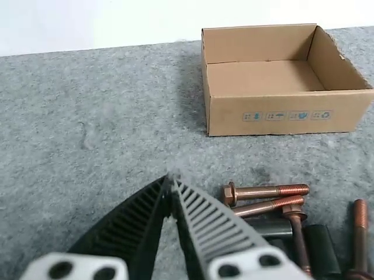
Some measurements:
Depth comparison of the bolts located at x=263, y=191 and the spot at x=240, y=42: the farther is the spot at x=240, y=42.
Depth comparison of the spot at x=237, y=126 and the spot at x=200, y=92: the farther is the spot at x=200, y=92.
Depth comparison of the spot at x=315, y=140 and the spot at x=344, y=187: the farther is the spot at x=315, y=140.
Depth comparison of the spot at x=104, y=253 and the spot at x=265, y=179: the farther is the spot at x=265, y=179.
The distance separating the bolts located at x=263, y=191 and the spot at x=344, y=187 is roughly 2.9 inches.
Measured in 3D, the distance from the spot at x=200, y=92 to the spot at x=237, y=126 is 3.6 inches.
